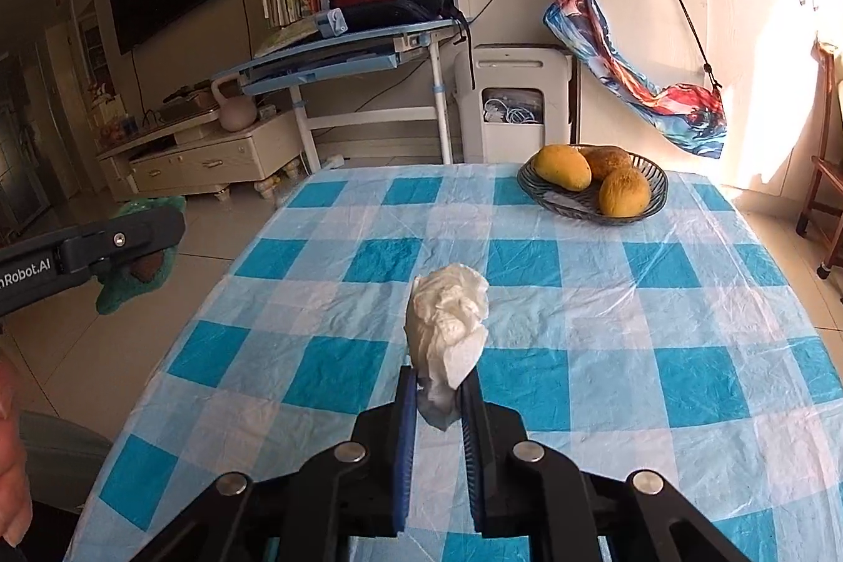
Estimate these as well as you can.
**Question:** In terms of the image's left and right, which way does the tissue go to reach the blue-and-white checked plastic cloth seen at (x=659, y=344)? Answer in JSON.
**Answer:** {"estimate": "right"}

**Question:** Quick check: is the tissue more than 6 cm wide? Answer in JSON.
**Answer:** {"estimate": false}

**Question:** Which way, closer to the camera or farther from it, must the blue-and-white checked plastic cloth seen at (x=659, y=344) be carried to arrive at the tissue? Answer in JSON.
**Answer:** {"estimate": "closer"}

